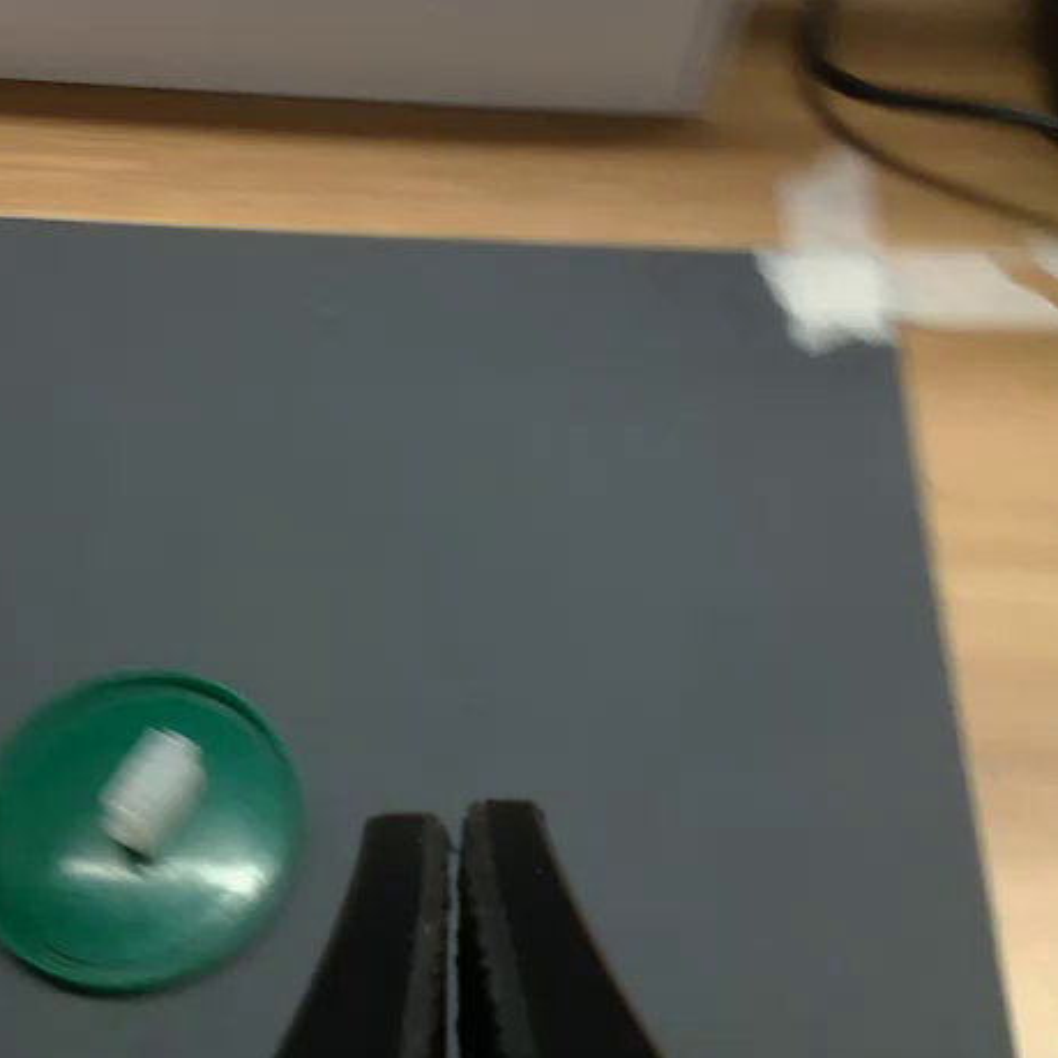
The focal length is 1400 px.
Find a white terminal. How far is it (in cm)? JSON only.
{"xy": [157, 784], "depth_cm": 35.8}
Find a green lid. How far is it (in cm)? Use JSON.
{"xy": [104, 918], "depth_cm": 35.6}
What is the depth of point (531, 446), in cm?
43.9
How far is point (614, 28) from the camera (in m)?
0.49
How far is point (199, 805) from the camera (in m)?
0.37
